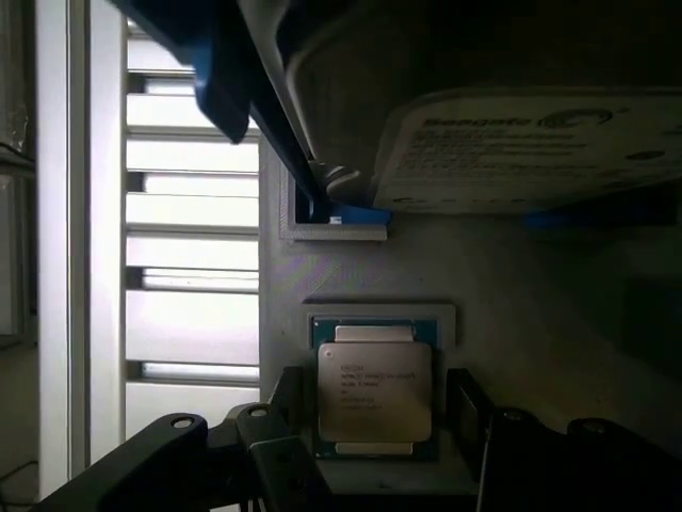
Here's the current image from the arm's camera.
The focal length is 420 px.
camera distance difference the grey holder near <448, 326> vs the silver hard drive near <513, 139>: 96 millimetres
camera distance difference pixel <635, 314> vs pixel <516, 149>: 97 millimetres
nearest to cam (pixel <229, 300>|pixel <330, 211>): pixel <330, 211>
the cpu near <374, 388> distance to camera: 153 millimetres
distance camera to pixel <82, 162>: 175 millimetres
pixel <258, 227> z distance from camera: 172 millimetres
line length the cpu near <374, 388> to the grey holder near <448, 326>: 35 millimetres
